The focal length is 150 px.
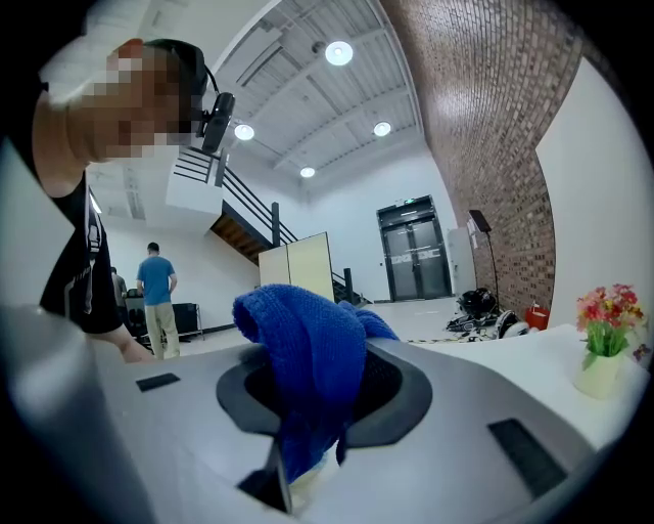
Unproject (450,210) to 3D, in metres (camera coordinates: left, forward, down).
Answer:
(-3.990, 4.041, -1.510)

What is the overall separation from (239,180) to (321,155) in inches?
162.36

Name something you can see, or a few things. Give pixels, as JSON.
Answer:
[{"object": "blue shirt", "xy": [155, 297]}, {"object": "cloth", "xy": [308, 354]}, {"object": "red flowers", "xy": [605, 343]}]

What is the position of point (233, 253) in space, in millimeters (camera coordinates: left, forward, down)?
(2844, 4362, -128)

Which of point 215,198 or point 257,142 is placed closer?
point 215,198

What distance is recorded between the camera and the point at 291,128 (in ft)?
14.724

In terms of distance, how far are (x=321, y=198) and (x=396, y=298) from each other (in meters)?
5.340

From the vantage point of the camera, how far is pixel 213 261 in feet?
12.492

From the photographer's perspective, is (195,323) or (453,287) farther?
(453,287)

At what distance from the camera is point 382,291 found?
5.309 meters

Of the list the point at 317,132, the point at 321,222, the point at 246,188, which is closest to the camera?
the point at 246,188

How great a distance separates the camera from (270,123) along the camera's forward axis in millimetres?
4103

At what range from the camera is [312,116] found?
13.478 feet

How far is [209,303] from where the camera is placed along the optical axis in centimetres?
355.7

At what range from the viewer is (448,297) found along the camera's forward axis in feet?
13.512

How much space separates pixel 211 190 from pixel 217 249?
1865 mm

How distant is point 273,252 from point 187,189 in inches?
87.53

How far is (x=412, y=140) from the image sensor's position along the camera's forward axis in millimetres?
4561
